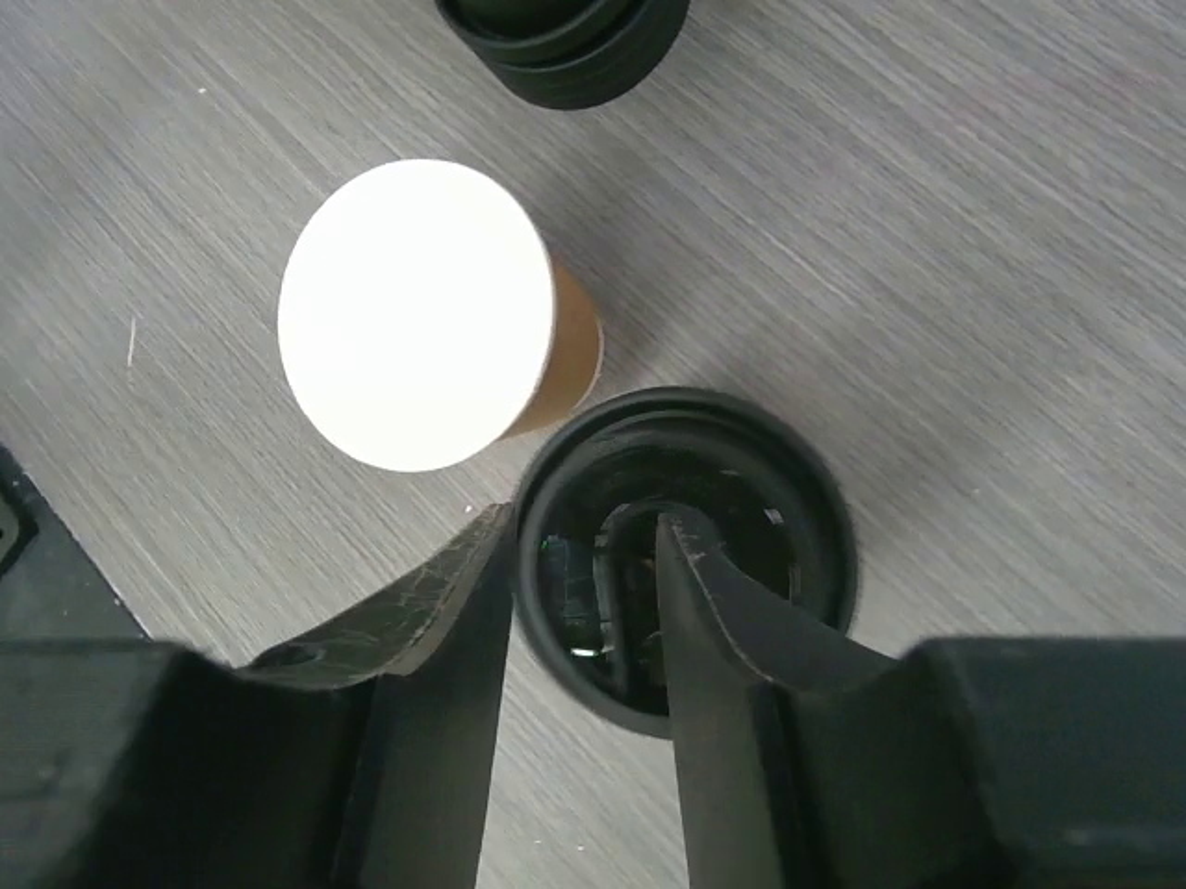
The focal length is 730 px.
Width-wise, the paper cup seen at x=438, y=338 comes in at 3.4 in.
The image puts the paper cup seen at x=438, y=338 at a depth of 8.0 in.
